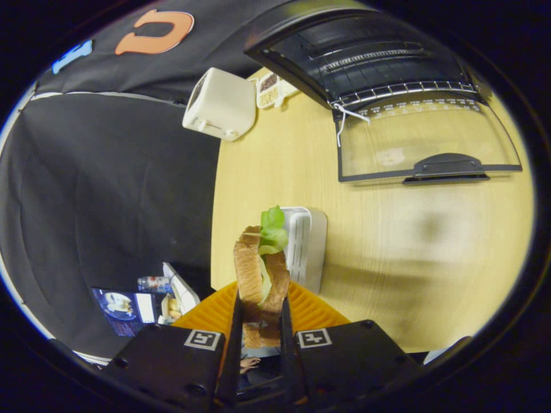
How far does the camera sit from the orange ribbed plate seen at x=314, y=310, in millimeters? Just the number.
92

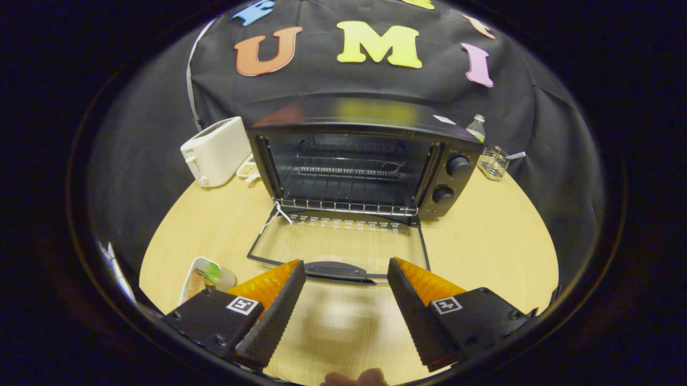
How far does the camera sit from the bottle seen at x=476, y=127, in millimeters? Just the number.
353

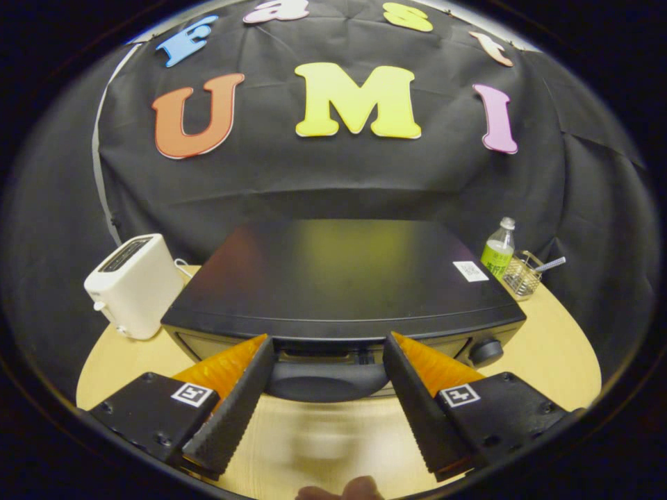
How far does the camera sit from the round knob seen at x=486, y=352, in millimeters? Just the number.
150

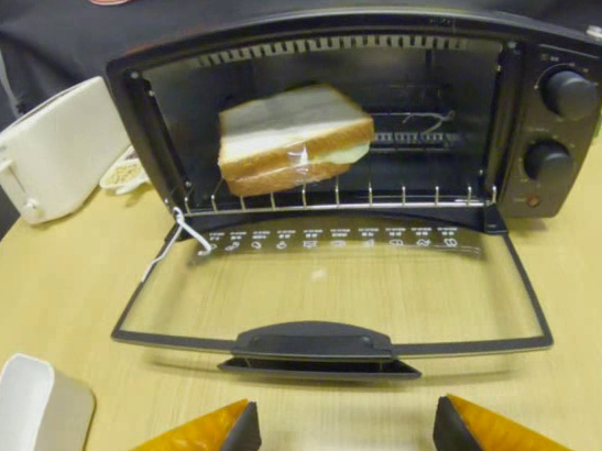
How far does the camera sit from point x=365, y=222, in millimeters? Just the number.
300

